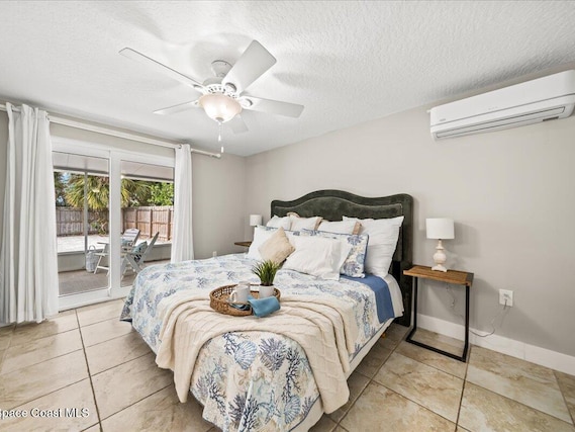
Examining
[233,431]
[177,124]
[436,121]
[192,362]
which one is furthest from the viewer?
[177,124]

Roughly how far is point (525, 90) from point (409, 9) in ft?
4.06

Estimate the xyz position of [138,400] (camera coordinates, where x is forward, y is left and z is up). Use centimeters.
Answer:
(151, 97, -119)

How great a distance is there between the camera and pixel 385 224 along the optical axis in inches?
101

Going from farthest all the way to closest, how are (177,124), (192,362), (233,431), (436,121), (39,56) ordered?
(177,124) > (436,121) > (39,56) > (192,362) > (233,431)

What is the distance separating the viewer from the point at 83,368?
1780mm

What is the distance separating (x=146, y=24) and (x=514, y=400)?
11.0ft

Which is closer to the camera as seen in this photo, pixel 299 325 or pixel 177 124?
pixel 299 325

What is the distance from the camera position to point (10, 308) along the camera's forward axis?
7.44 feet

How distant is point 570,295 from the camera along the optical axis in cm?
196

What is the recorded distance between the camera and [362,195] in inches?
121

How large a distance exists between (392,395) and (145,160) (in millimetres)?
3916

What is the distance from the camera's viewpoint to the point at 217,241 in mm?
4298

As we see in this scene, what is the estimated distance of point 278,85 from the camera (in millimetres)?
2146

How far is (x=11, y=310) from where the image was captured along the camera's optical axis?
89.3 inches

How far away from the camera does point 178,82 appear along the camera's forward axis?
206cm

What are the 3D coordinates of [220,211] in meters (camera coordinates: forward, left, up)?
(4.33, 1.23, 0.07)

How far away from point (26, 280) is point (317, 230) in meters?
3.17

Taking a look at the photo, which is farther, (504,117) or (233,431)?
(504,117)

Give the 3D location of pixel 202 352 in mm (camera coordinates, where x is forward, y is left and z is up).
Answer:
(1250, 454, -723)

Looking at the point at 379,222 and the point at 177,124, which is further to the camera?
the point at 177,124

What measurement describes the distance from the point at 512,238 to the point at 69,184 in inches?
194

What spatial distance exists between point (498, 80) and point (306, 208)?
2.30 metres
